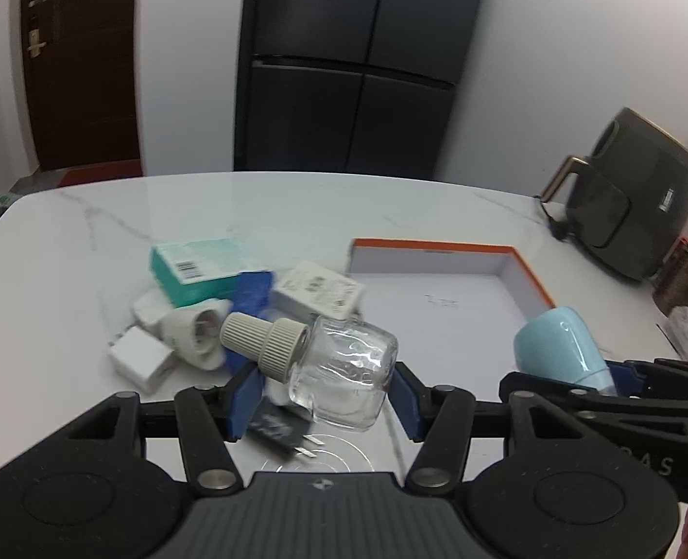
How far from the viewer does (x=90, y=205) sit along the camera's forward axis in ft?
1.442

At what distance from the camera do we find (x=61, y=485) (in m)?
0.044

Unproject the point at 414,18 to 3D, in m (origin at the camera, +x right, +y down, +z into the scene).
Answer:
(0.267, -0.945, 1.050)

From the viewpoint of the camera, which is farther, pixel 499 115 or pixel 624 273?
pixel 499 115

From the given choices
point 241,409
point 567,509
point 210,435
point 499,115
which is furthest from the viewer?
point 499,115

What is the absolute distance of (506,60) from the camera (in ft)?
3.418

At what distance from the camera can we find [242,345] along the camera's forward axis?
142mm

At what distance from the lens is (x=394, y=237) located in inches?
19.65

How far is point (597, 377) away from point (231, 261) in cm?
31.9

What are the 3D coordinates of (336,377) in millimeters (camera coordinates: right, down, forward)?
(-2, 37, 134)

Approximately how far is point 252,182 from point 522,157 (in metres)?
0.960

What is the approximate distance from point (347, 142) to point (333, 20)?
1.600ft

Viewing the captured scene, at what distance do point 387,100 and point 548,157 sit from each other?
2.058 feet

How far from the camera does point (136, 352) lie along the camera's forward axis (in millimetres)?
263

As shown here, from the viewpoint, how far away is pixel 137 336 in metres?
0.275

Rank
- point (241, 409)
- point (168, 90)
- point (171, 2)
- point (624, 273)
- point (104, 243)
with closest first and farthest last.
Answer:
point (241, 409)
point (104, 243)
point (624, 273)
point (171, 2)
point (168, 90)

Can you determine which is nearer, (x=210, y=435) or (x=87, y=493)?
(x=87, y=493)

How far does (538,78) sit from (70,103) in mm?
2327

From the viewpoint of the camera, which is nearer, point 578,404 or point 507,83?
point 578,404

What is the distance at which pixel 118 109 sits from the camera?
1634 mm

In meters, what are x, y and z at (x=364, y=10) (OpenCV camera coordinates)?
(0.083, -0.927, 1.001)

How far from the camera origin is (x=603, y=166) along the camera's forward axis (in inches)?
20.90

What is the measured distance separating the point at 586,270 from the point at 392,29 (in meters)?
1.044
